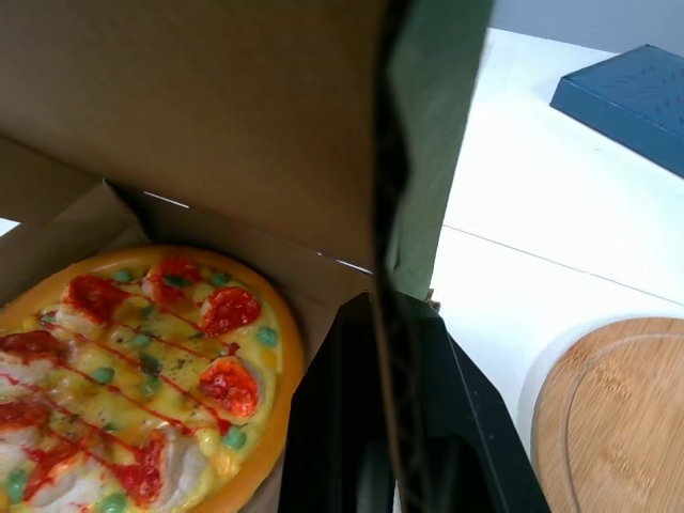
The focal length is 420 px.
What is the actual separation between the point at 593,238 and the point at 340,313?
29.1 cm

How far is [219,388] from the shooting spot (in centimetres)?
19.5

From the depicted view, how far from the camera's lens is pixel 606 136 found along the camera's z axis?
40.2cm

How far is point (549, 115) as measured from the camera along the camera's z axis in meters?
0.42

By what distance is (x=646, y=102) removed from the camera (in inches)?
15.25

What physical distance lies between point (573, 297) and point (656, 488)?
0.11 meters

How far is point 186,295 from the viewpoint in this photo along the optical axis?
0.739 ft

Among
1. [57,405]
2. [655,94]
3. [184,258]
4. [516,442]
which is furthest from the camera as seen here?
[655,94]

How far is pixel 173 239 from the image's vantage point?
26.8 cm

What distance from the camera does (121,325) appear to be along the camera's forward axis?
0.21 metres

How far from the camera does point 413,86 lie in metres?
0.07

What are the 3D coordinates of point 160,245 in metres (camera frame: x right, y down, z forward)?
(-0.111, -0.009, 0.252)

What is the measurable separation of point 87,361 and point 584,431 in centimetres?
24.8

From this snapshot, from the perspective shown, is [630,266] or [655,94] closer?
[630,266]

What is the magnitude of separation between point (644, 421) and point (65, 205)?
0.33 metres

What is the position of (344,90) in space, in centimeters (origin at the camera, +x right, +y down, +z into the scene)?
(0.0, -3.0, 7.4)
